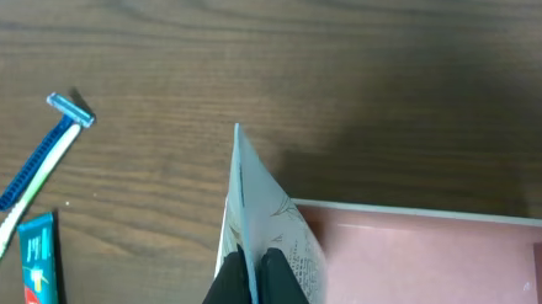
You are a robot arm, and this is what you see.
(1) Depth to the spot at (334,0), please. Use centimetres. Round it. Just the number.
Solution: 35
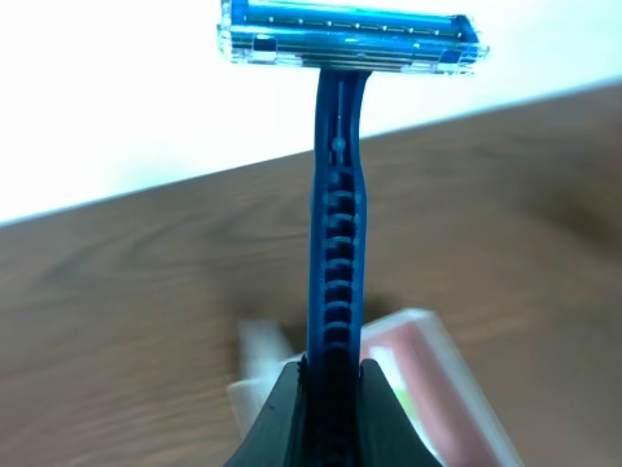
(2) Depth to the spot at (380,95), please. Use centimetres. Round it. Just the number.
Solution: 60
